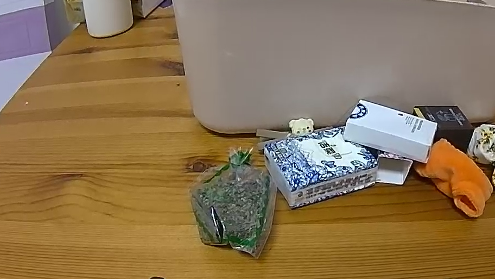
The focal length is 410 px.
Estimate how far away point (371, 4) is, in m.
0.233
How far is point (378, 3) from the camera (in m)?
0.233
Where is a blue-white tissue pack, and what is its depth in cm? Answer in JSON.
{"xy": [312, 167], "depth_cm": 25.5}
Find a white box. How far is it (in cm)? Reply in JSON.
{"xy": [381, 128], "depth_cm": 26.3}
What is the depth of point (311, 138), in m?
0.278
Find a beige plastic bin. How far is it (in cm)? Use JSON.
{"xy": [288, 32], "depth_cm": 24.1}
